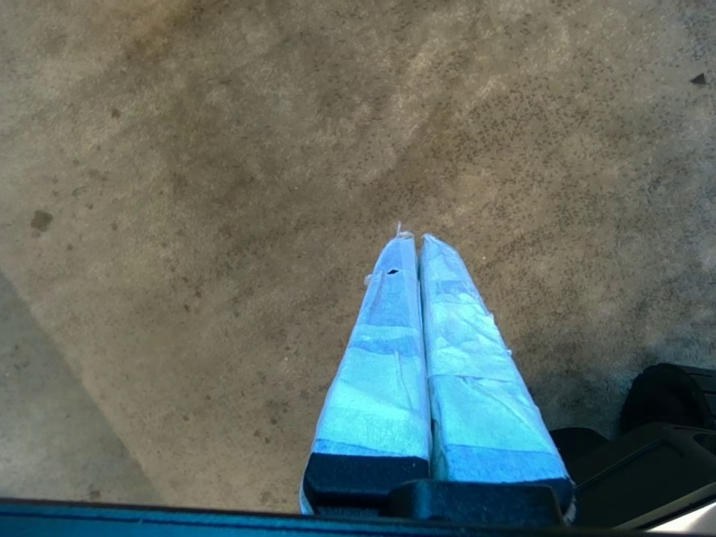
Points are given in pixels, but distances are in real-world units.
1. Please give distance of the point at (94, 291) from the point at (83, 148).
14.8cm.
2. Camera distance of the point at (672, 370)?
46.8cm.
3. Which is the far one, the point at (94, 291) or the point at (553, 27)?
The point at (94, 291).
